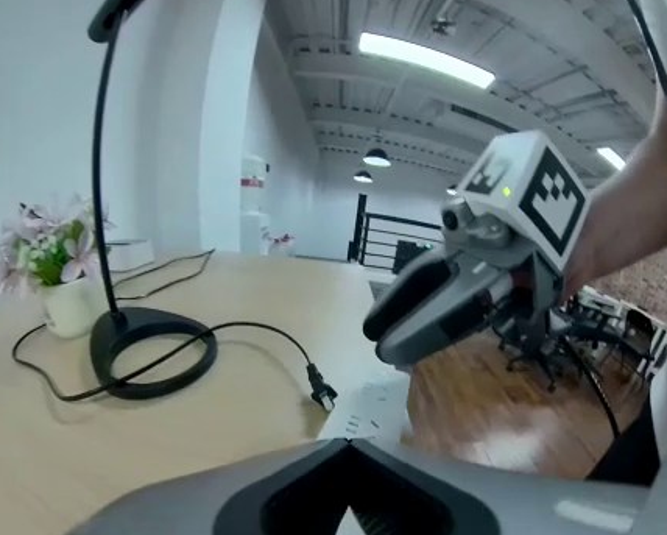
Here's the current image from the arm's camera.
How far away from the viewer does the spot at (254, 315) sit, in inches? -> 14.1 inches or so.
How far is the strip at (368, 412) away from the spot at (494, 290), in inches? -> Just about 5.2 inches.
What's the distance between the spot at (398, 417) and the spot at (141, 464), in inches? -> Looks like 8.2 inches.
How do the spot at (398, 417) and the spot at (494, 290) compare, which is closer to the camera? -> Closer: the spot at (494, 290)
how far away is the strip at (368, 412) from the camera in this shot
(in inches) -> The strip at (368, 412) sits about 6.4 inches away.
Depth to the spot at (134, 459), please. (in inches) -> The camera is 4.3 inches from the spot at (134, 459).
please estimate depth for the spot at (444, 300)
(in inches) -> That's 5.8 inches.
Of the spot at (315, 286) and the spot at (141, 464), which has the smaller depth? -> Looks like the spot at (141, 464).
